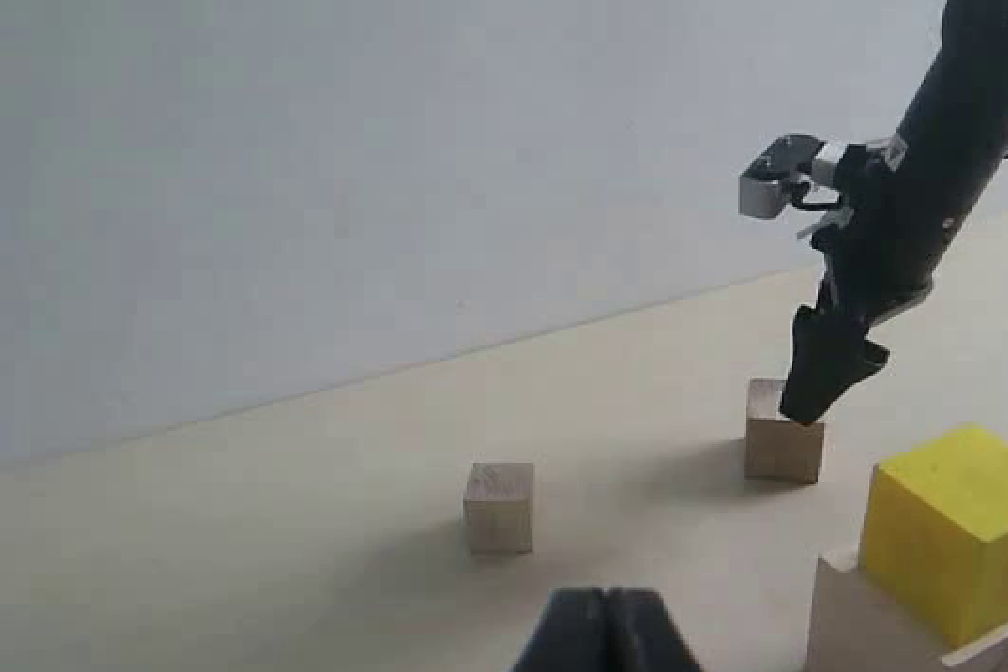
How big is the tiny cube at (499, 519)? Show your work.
Physical span ≈ 5.4 cm
Edge pixels: (499, 464), (499, 553)
Apparent span = 553 - 464 = 89 px
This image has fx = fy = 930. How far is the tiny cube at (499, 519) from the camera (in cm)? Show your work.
Distance = focal length × physical span / apparent span = 930 × 5.4 / 89 = 56.4 cm
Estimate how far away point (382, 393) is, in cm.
73.0
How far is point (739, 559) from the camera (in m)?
0.561
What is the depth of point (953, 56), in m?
0.432
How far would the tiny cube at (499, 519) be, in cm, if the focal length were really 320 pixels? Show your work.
Distance = focal length × physical span / apparent span = 320 × 5.4 / 89 = 19.4 cm
